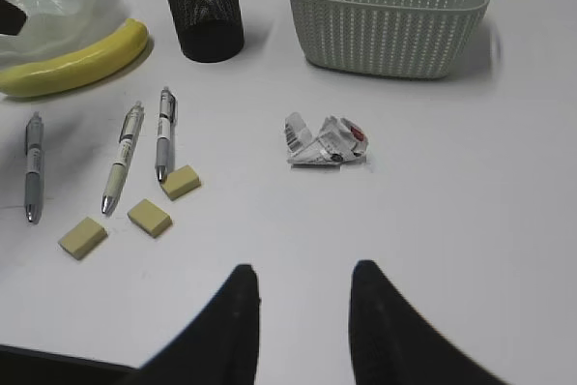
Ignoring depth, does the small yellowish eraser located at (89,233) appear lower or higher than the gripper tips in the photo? higher
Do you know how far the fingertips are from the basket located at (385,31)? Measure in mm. 398
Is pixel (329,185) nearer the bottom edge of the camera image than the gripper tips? no
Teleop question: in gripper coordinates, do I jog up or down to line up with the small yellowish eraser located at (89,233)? down
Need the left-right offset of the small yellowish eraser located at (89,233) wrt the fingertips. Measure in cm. left: 17.1
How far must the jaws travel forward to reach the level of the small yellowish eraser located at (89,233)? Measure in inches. 9.7
